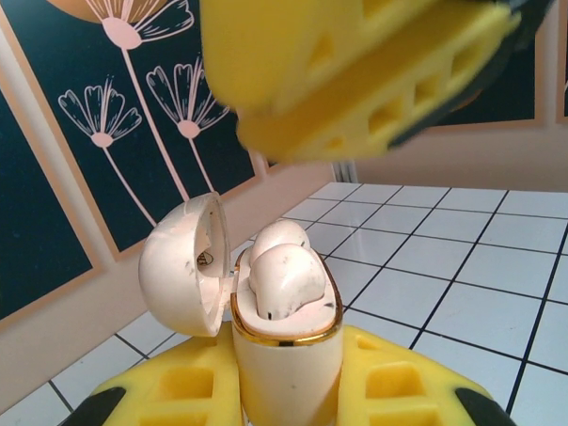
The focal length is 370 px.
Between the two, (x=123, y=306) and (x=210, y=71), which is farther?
(x=123, y=306)

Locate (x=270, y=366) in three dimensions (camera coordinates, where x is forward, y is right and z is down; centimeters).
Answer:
(6.6, -0.2, 2.7)

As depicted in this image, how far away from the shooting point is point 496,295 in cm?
44.6

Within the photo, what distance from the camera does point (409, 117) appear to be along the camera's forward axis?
8.9 cm

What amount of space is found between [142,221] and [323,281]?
0.565 m

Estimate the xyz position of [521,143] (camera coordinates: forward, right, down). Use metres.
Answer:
(0.687, 0.437, -0.128)

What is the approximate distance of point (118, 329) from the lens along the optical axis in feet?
1.875

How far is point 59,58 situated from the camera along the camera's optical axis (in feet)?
1.587

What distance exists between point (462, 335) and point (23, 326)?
54.2cm

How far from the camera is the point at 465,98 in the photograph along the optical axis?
0.101 m

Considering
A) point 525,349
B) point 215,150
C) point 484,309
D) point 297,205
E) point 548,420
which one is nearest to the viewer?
point 548,420

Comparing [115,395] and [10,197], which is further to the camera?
[10,197]

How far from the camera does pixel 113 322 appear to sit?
565mm

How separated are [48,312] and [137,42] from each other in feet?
1.352

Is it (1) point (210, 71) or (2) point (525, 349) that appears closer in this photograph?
(1) point (210, 71)

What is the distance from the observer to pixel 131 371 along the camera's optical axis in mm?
68

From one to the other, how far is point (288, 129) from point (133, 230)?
1.825 feet

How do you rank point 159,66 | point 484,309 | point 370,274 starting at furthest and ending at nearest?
point 159,66
point 370,274
point 484,309

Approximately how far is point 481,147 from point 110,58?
67.9 cm

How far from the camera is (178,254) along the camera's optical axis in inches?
2.51

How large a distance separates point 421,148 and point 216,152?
1.461 feet

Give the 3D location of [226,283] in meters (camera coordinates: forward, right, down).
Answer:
(0.082, -0.013, 0.016)

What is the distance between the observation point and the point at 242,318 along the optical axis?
2.72 inches
